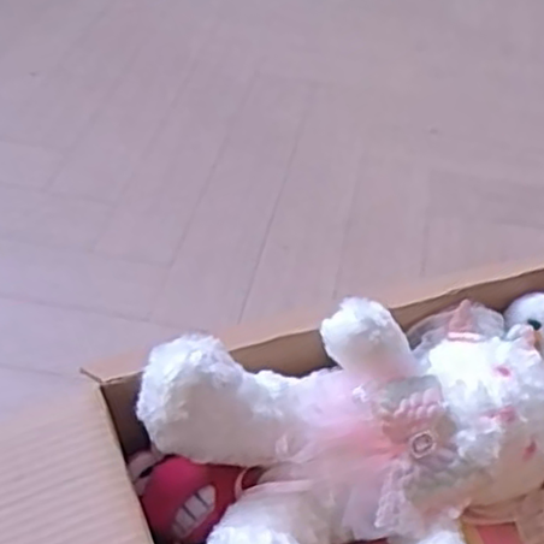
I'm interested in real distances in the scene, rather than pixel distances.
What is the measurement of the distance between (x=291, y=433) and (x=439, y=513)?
0.113 meters

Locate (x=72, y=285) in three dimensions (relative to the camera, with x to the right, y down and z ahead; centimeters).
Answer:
(-23.2, 1.7, 98.7)

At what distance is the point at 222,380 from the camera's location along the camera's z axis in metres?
0.487

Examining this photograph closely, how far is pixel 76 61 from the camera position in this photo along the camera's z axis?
4.492 feet

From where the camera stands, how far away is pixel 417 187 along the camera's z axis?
117.2 cm

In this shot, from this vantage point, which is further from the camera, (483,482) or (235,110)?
(235,110)

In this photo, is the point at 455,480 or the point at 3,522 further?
the point at 455,480

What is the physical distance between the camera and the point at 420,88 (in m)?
1.372

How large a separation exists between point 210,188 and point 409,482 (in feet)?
2.266

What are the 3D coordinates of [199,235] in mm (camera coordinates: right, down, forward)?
(-92, -45, 1070)

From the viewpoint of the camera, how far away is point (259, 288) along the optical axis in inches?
42.29

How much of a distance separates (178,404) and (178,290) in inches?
21.69

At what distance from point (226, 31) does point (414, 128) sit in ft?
1.379

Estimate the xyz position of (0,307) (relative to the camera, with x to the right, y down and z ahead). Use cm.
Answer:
(-30.8, 4.1, 96.0)

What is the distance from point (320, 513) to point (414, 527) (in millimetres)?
62

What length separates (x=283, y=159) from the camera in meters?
1.167

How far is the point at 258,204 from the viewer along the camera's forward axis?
1.091 metres

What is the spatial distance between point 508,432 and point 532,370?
7.1 centimetres

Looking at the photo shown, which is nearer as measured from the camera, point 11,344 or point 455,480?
point 455,480

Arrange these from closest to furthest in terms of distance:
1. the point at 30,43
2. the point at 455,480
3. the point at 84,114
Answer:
the point at 455,480, the point at 84,114, the point at 30,43

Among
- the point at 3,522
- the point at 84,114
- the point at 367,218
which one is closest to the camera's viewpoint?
the point at 3,522

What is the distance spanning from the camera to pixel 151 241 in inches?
41.64

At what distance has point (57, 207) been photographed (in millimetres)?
1106
